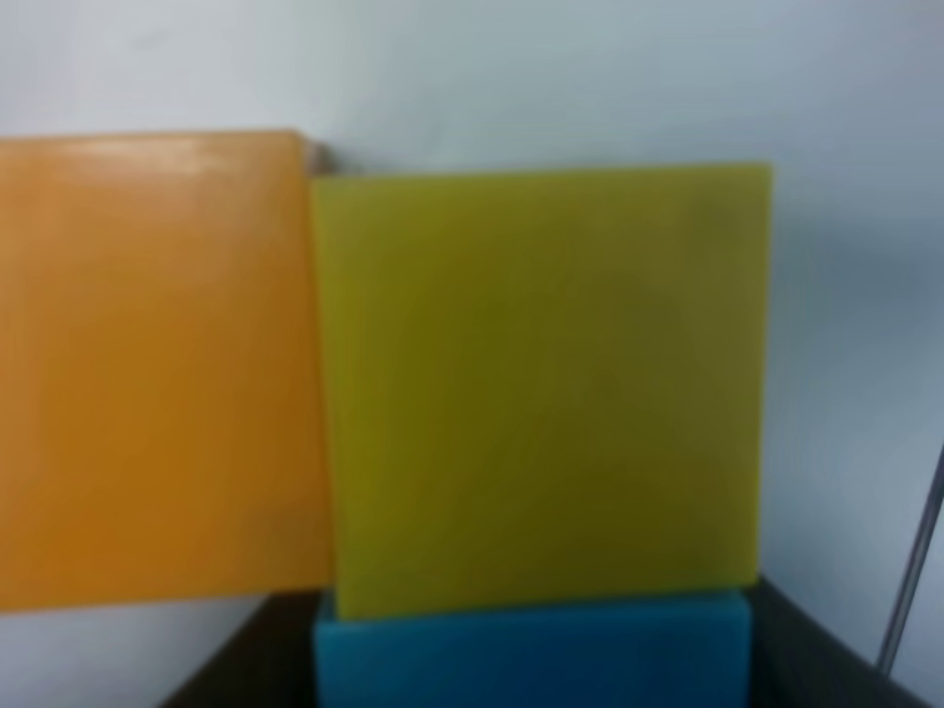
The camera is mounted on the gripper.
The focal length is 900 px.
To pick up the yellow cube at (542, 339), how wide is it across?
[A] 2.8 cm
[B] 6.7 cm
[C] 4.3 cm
C
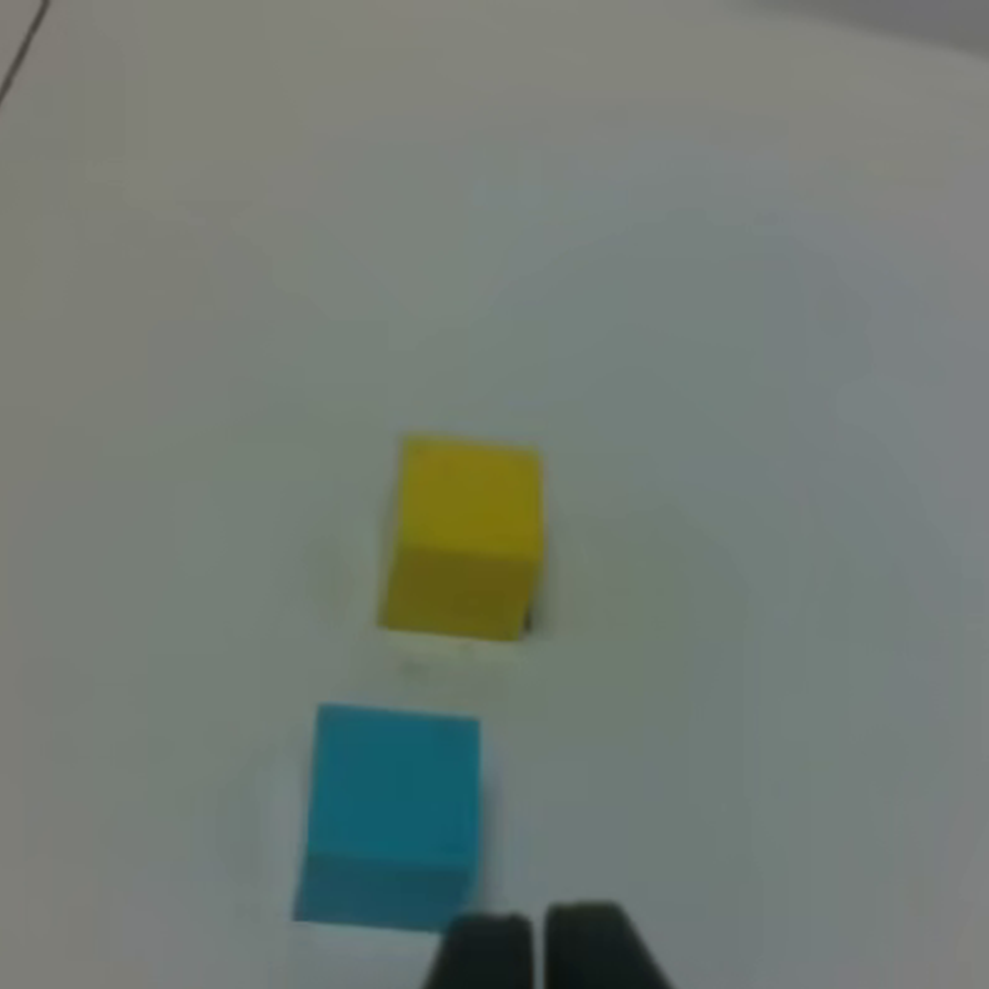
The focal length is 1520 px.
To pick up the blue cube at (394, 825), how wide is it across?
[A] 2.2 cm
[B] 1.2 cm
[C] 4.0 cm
C
